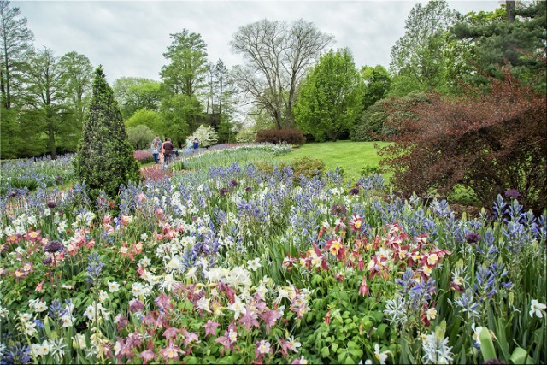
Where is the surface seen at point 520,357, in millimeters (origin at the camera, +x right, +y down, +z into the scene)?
(1220, 867, 1618)

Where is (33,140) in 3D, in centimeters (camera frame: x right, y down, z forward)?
(-1617, -282, 2206)

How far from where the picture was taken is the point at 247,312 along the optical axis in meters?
1.80

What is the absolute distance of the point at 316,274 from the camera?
2371mm

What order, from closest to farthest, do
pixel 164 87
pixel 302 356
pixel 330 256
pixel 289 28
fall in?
1. pixel 302 356
2. pixel 330 256
3. pixel 289 28
4. pixel 164 87

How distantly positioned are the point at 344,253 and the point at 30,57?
26.5 metres

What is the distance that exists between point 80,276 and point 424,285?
294 centimetres

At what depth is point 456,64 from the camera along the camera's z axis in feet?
71.6

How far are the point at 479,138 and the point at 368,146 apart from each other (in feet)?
43.8

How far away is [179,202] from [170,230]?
3.94 ft

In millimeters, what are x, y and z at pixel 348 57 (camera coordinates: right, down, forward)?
(6258, -10443, 27375)

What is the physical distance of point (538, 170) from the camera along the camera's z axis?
4465 millimetres

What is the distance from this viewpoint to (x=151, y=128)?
137 feet

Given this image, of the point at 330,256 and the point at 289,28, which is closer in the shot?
the point at 330,256

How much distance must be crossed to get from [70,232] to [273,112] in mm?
32281

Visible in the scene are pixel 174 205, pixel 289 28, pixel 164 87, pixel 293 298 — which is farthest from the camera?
pixel 164 87

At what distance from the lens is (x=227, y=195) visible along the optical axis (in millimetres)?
5461

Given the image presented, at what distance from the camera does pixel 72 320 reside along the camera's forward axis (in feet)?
7.52

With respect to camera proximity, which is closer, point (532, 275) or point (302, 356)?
point (302, 356)

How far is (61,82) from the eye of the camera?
25.2 meters

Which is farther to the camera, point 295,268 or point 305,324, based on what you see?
point 295,268

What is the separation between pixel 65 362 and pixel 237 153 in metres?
14.4

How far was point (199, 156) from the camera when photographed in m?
17.2
